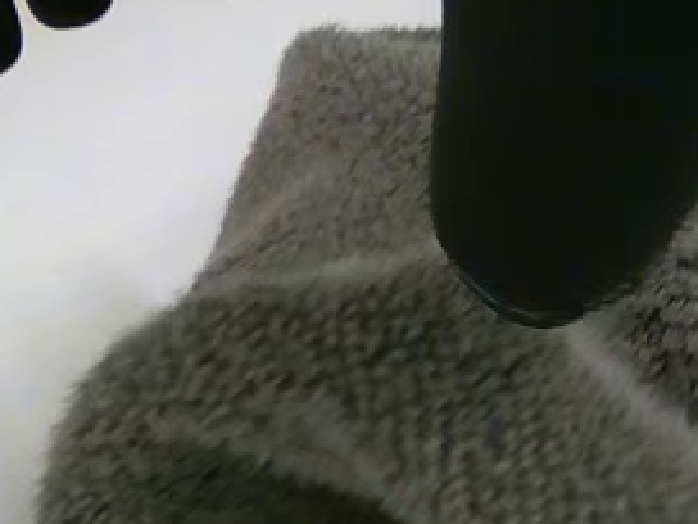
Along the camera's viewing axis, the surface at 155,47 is 48.4 centimetres out.
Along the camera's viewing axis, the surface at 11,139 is 43.9 centimetres out.
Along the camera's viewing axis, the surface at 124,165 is 40.0 centimetres out.
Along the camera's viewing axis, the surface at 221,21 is 49.1 centimetres out.
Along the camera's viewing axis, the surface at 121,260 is 34.8 centimetres out.
